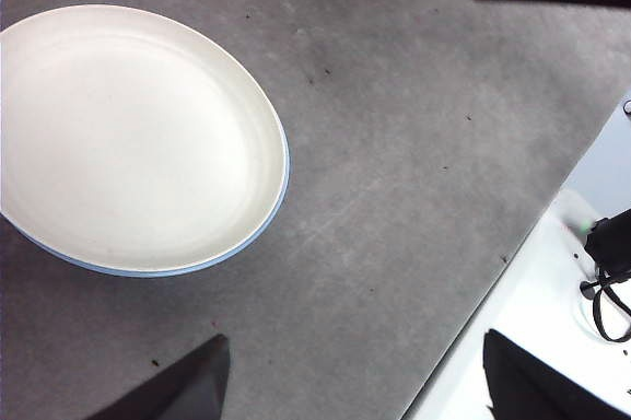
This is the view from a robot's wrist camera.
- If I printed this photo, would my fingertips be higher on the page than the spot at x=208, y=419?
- Yes
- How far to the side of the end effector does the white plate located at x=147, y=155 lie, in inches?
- 5.9 inches left
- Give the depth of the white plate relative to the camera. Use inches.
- About 13.9 inches
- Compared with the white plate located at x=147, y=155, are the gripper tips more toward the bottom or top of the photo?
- Bottom
